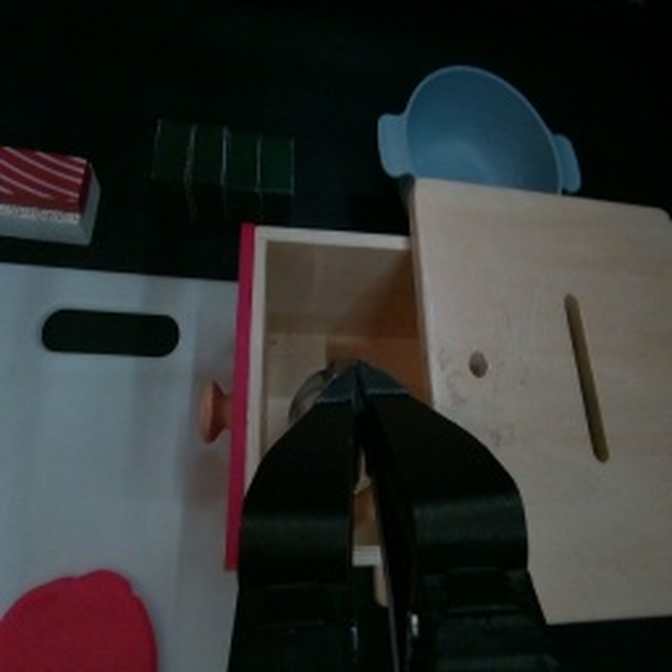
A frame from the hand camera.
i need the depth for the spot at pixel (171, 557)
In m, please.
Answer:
0.208 m.
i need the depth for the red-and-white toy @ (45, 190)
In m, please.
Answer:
0.242 m.
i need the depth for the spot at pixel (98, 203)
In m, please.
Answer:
0.271 m.
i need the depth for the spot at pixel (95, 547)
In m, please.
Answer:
0.204 m.
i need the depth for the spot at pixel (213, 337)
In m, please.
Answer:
0.250 m.
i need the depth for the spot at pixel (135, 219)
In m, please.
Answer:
0.271 m.
